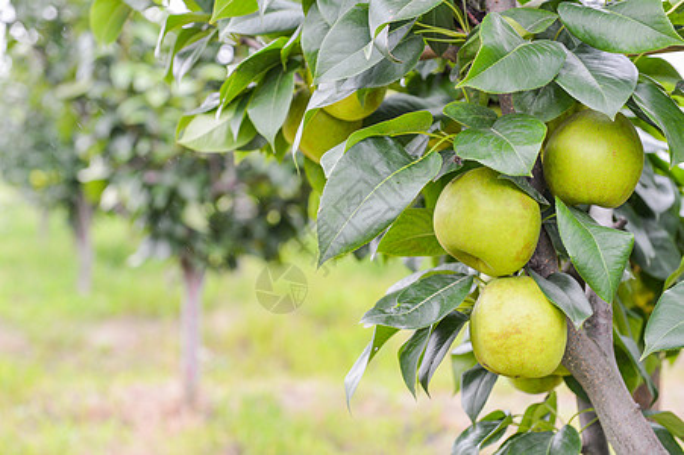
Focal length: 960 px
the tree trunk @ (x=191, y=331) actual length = 50.3 cm
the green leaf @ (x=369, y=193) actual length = 11.3 cm
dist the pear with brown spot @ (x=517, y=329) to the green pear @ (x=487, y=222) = 8.8 cm
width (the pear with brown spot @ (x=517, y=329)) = 7.3 cm
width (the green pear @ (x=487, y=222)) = 8.4 cm
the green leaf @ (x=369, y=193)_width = 5.7 cm
